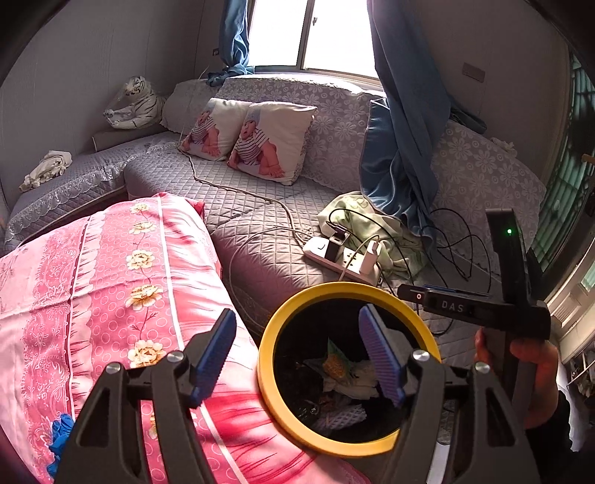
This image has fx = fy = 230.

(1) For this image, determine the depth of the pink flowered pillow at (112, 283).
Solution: Approximately 25.4cm.
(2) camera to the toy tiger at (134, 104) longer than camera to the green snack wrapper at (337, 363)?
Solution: Yes.
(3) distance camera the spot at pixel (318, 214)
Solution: Approximately 69.8cm.
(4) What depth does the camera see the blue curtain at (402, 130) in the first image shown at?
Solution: Approximately 66.4cm.
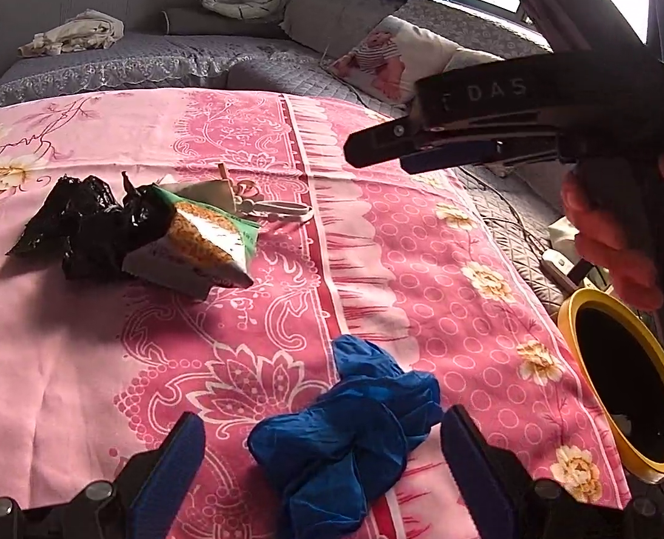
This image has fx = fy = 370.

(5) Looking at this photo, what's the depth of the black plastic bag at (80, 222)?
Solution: Approximately 19.6cm.
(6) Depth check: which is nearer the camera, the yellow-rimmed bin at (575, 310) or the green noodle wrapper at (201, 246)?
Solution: The green noodle wrapper.
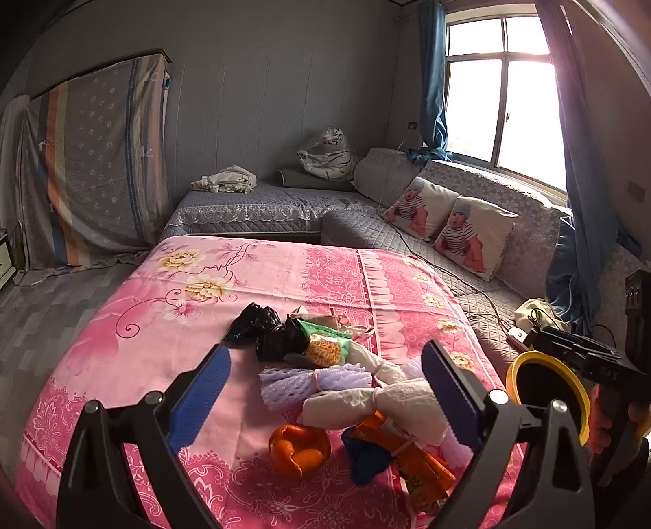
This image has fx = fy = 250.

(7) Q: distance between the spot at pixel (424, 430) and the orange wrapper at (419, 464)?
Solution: Approximately 3.2cm.
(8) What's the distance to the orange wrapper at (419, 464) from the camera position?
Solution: Approximately 15.7cm.
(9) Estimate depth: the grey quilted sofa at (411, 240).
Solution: Approximately 127.0cm.
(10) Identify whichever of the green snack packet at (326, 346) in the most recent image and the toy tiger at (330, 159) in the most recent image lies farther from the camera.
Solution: The toy tiger.
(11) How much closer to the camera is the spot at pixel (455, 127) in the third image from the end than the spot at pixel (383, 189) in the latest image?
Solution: 127.9cm.
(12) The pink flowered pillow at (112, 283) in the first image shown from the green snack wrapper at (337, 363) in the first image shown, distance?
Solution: Approximately 38.9cm.
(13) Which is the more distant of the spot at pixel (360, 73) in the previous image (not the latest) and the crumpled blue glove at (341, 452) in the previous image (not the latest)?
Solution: The spot at pixel (360, 73) in the previous image (not the latest).
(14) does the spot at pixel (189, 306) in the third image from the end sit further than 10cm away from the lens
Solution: Yes.
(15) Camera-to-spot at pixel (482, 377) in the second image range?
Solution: Approximately 21.7cm.
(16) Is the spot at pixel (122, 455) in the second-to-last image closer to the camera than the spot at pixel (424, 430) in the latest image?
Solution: Yes.
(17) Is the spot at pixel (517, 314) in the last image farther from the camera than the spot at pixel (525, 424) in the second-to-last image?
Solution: Yes.
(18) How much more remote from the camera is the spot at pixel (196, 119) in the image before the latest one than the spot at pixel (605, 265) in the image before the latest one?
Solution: Approximately 24.9cm.
